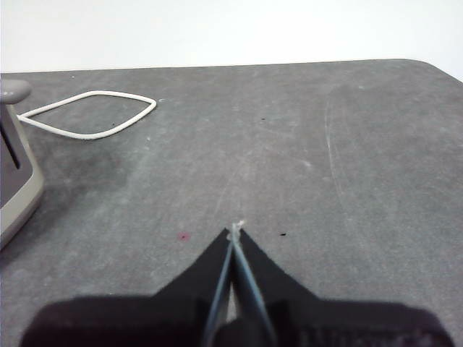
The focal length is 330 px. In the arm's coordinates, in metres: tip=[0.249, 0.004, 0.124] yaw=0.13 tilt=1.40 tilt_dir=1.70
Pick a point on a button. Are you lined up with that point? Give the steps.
Button: pixel (14, 90)
Going straight down, the gripper lands: below the picture
Error right in the picture ≈ -0.164 m
Error up in the picture ≈ 0.137 m
Picture right, in the arm's axes = (cos(yaw), sin(yaw)) = (cos(0.13), sin(0.13)) = (0.992, 0.130)
Picture up, in the arm's axes = (-sin(yaw), cos(yaw)) = (-0.130, 0.992)
Move = error right * picture right + error up * picture up = -0.164 * (0.992, 0.130) + 0.137 * (-0.130, 0.992) = (-0.180, 0.115) m
Goal = tip + move = (0.249, 0.004) + (-0.180, 0.115) = (0.069, 0.119) m
Length of the move = sqrt((-0.180)^2 + 0.115^2) = 0.214 m
Lined up (within 0.02 m)? 0.214 >= 0.02, so no
